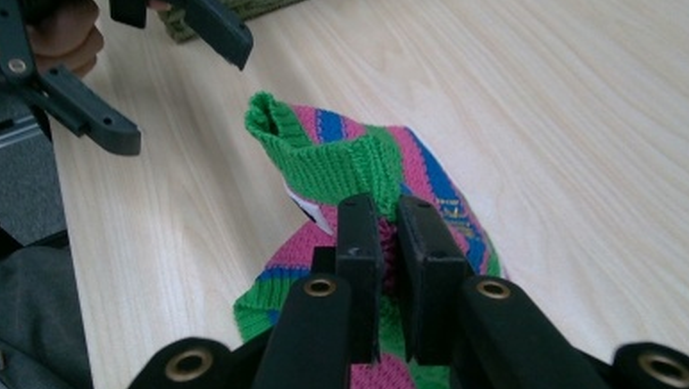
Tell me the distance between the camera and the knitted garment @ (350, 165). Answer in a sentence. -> From where the picture was taken, the knitted garment @ (350, 165) is about 12.8 centimeters away.
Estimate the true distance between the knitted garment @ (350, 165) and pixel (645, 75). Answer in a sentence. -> Taking depth into account, the knitted garment @ (350, 165) and pixel (645, 75) are 26.6 centimeters apart.
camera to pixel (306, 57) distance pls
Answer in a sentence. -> Along the camera's viewing axis, pixel (306, 57) is 30.2 centimeters out.
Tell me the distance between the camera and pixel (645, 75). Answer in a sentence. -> The range from the camera to pixel (645, 75) is 27.3 centimeters.
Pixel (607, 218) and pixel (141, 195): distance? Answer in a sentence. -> Measured point to point, pixel (607, 218) and pixel (141, 195) are 28.8 centimeters apart.
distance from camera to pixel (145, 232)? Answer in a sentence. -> Pixel (145, 232) lies at roughly 24.0 centimeters from the camera.
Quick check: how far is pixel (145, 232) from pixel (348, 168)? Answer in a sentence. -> The Euclidean distance from pixel (145, 232) to pixel (348, 168) measures 16.9 centimeters.
